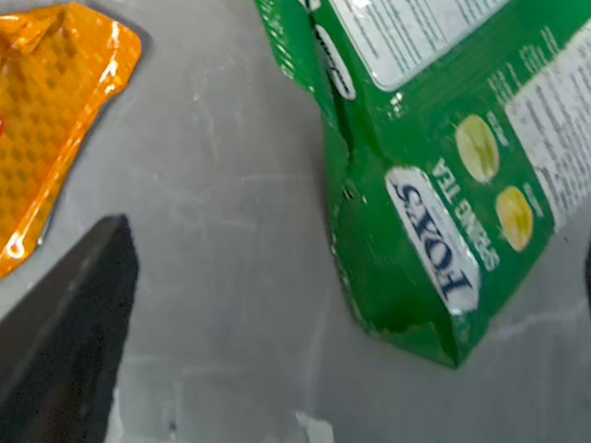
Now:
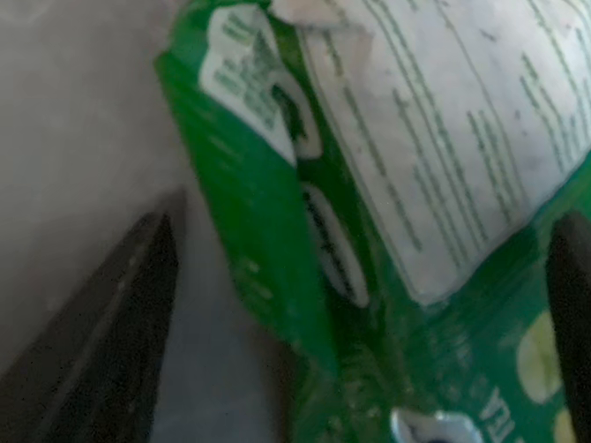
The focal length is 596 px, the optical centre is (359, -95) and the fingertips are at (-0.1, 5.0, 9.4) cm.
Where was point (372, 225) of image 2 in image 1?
[349, 43]
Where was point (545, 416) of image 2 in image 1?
[487, 193]
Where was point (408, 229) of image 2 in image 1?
[369, 44]
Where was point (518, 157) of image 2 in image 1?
[434, 9]
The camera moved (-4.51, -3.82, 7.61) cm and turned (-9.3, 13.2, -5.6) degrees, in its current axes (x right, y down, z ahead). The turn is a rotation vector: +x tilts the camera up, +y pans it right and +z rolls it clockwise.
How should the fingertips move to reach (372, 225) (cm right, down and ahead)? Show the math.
In image 1: (349, 43)
Lens distortion: small
Corrected for the turn = (349, 43) rotated by (9.3, -13.2, 5.6) degrees = (201, -62)
Shift in y = -62 - 225 = -287 px
Pixels from centre = -62 - (-95) = 33 px
Depth = (focal length * move down - pixels from centre * move ahead) / shift = (596 * (-3.82) - 33 * 7.61) / (-287) = (-2276.72 - 251.13) / (-287) = -2527.85 / (-287) = 8.8 cm
Right of the camera ≈ 0.2 cm
Down from the camera ≈ 4.4 cm
Offset = (right, down, depth) - fingertips = (0.2, 4.4, 8.8) - (-0.1, 5.0, 9.4) = (0.3, -0.6, -0.6) cm
Between the fingers? yes
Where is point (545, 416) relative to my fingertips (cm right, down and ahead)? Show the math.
In image 1: (487, 193)
Lens distortion: small
Corrected for the turn = (487, 193) rotated by (9.3, -13.2, 5.6) degrees = (322, 81)
Shift in y = 81 - 416 = -335 px
Pixels from centre = 81 - (-95) = 176 px
Depth = (focal length * move down - pixels from centre * move ahead) / shift = (596 * (-3.82) - 176 * 7.61) / (-335) = (-2276.72 - 1339.36) / (-335) = -3616.08 / (-335) = 10.8 cm
Right of the camera ≈ 3.4 cm
Down from the camera ≈ 8.7 cm
Offset = (right, down, depth) - fingertips = (3.4, 8.7, 10.8) - (-0.1, 5.0, 9.4) = (3.5, 3.7, 1.4) cm
Between the fingers? no
